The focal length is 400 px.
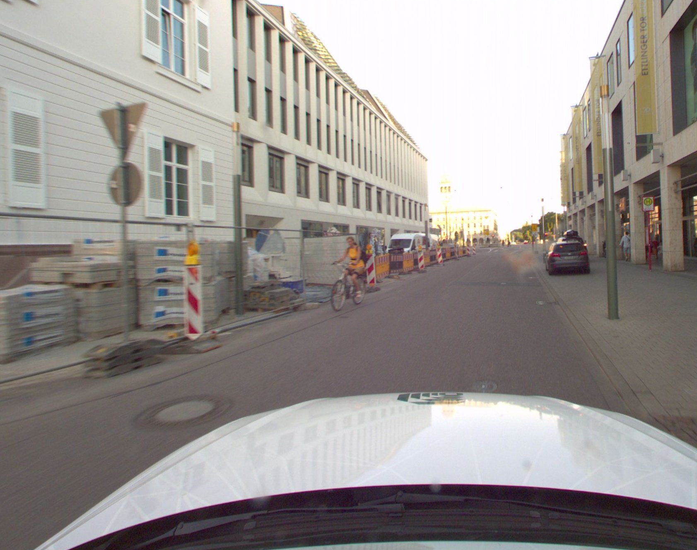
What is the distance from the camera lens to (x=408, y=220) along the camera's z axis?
43.8 metres

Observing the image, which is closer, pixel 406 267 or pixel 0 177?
pixel 0 177

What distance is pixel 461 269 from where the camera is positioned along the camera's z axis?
2206cm

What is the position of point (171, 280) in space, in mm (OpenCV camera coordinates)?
(-3567, 66, 9291)

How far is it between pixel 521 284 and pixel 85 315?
39.4 ft

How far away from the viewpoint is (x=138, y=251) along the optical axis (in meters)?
9.02

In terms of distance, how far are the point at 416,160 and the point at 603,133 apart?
41.6 m

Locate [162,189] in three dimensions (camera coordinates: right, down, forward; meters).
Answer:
(-5.93, -2.81, 14.41)

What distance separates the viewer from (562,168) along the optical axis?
41222 mm

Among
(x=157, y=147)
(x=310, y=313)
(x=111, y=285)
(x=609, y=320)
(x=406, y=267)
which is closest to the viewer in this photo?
(x=609, y=320)

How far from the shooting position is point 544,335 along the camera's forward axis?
20.5ft

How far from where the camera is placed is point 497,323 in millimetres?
7234

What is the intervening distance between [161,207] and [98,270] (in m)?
7.00

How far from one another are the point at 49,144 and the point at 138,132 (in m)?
7.34

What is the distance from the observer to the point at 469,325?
718 centimetres

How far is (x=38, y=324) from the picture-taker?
716cm

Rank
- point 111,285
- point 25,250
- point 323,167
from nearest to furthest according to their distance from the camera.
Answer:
1. point 111,285
2. point 25,250
3. point 323,167

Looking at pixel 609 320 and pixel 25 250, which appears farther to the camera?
pixel 25 250

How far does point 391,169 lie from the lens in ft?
127

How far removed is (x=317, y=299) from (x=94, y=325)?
4721 mm

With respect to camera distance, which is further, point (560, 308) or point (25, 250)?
point (25, 250)

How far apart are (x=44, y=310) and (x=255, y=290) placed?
12.9ft

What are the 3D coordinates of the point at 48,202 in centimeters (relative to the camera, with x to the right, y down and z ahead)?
(-728, -184, 1153)
